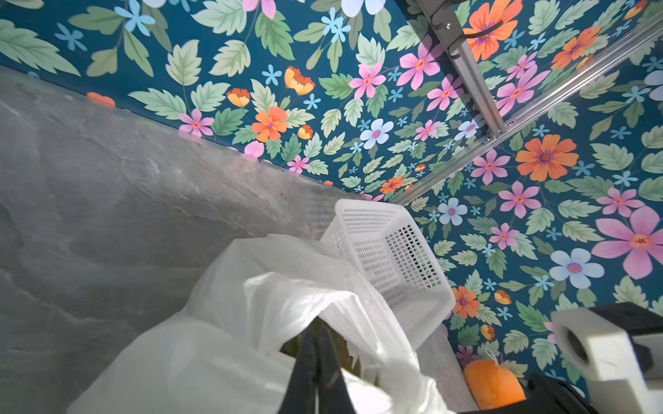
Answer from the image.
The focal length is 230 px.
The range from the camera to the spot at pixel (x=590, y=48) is 525 millimeters.
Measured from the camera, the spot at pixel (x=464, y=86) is 534 millimeters away.
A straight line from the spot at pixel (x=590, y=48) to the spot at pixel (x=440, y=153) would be 359 millimeters long.
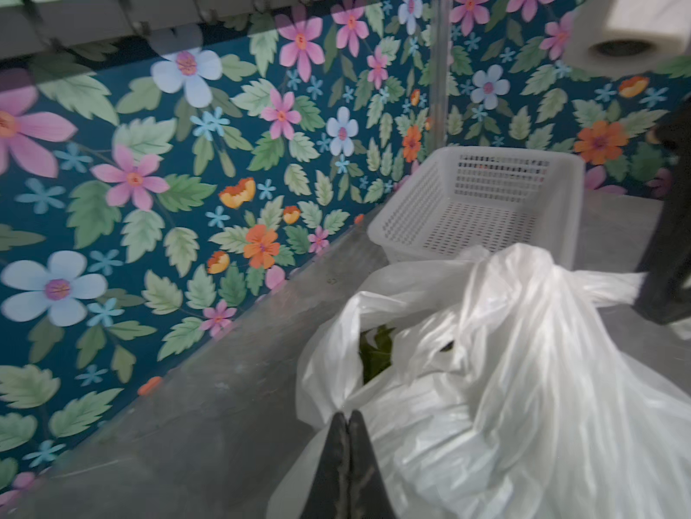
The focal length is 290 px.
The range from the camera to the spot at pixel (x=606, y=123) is 591 millimeters.
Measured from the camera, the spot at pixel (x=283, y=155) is 510 millimeters away.
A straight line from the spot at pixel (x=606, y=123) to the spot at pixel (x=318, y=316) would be 699 millimeters long.
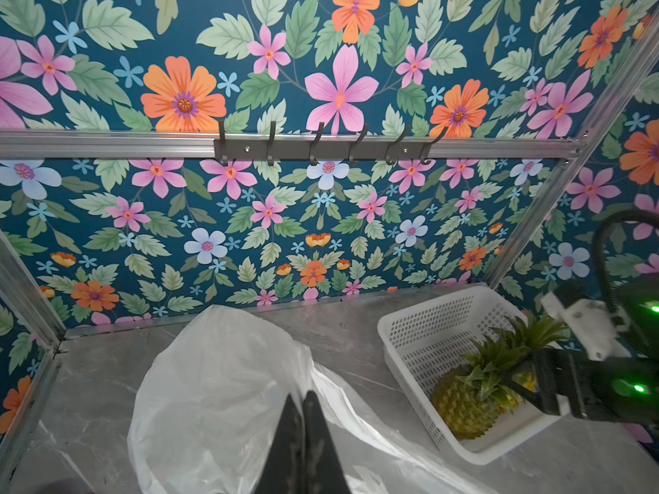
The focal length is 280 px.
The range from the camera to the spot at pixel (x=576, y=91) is 609 millimeters.
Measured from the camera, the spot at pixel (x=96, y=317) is 592 millimeters away.
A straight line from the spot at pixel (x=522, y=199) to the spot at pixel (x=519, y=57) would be 359 millimeters long.
